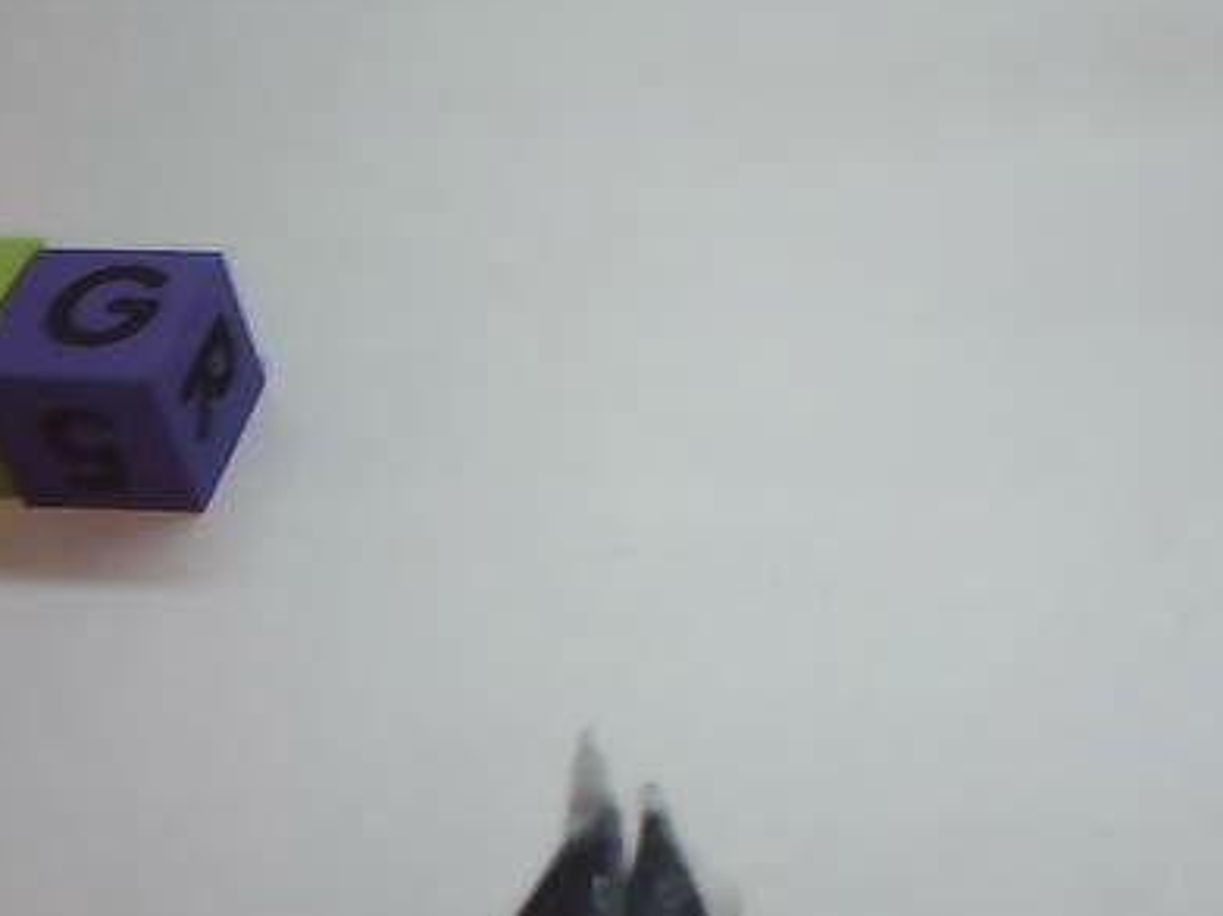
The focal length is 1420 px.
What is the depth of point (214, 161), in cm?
50.7
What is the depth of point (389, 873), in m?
0.308
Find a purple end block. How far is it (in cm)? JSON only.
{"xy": [117, 379], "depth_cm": 35.4}
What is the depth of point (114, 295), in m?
0.377
